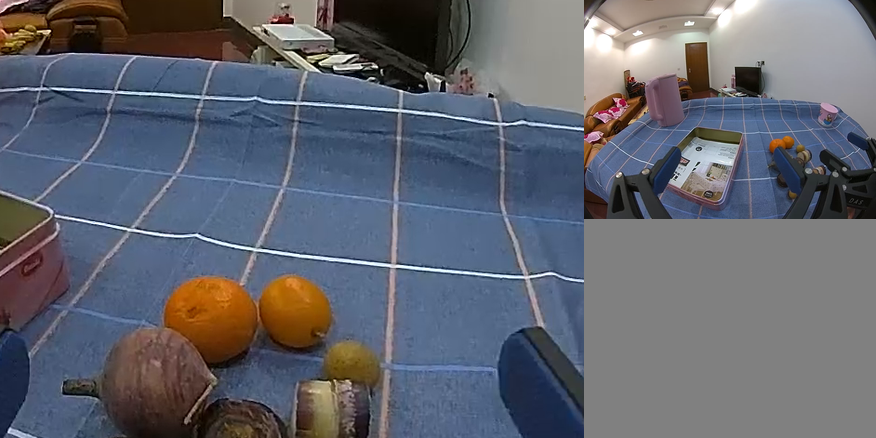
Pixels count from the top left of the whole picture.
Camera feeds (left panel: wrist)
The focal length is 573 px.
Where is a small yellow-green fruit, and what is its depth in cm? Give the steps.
Pixel: (350, 363)
Endpoints: (324, 355), (382, 371)
Size in pixels = √((382 - 324)² + (371 - 355)²) = 60 px
Physical size ≈ 2.8 cm
Depth = focal length × physical size / size in pixels = 573 × 2.8 / 60 = 26.7 cm
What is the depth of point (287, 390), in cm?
25.7
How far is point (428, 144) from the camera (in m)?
0.460
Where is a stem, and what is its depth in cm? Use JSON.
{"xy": [82, 388], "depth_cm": 22.1}
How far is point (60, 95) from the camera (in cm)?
54.6
